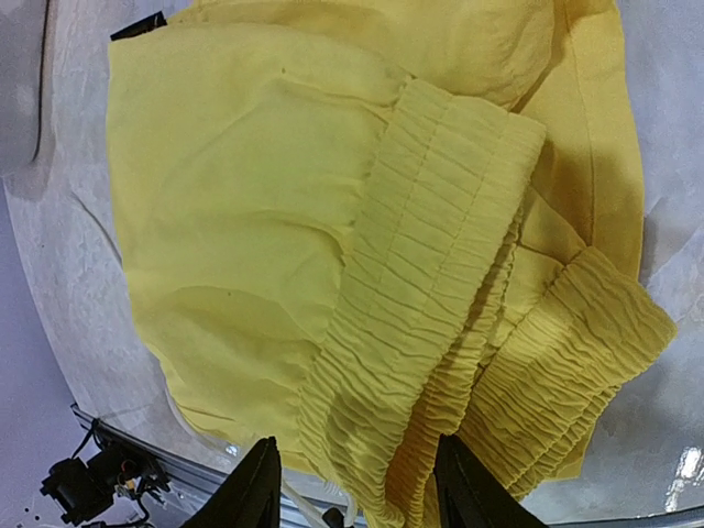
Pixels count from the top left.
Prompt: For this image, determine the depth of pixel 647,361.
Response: 99 mm

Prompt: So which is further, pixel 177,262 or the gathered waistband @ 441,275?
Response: Pixel 177,262

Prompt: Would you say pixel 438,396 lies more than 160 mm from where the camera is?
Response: No

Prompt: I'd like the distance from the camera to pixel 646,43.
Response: 105 mm

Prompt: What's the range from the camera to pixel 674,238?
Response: 123 mm

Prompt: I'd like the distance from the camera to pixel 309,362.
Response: 136 mm

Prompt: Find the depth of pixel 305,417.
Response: 131 mm

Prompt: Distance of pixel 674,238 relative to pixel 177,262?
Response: 243 mm

